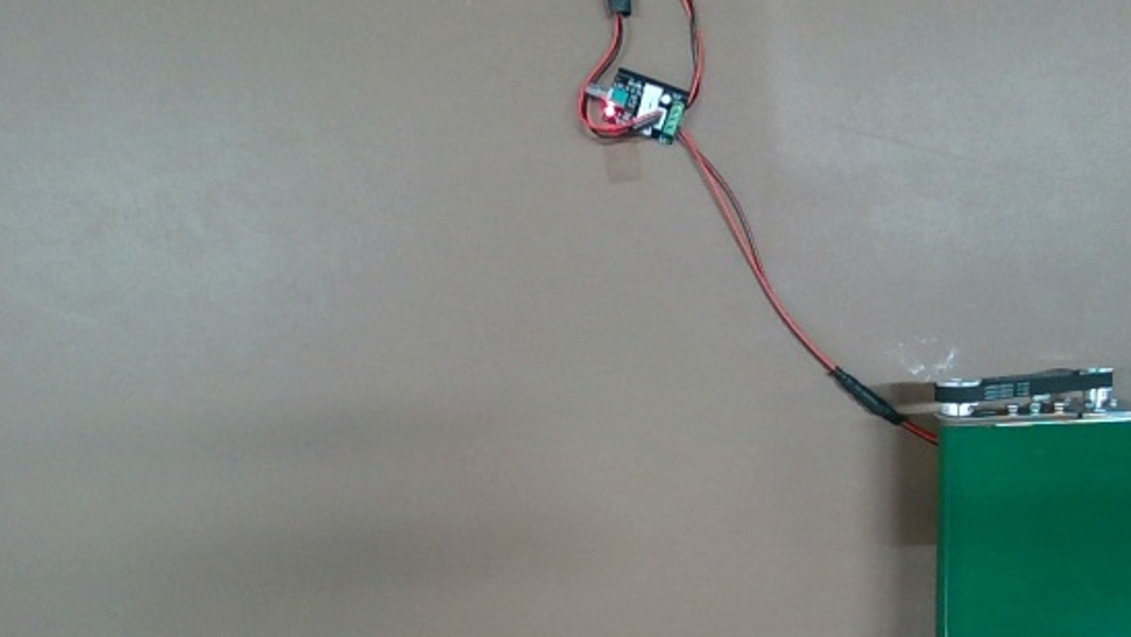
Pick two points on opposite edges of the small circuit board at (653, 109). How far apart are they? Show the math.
Physical size ~ 5.1 cm
Edges: (606, 92), (680, 119)
Size in the image = sqrt((680 - 606)**2 + (119 - 92)**2) = 79 px
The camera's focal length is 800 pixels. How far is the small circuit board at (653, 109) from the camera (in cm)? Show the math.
Depth = focal length * physical size / size in the image = 800 * 5.1 / 79 = 51.6 cm
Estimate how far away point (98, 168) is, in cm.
54.0
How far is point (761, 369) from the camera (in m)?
0.55
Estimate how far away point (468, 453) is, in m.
0.57
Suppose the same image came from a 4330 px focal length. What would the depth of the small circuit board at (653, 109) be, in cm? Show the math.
Depth = focal length * physical size / size in the image = 4330 * 5.1 / 79 = 279.5 cm
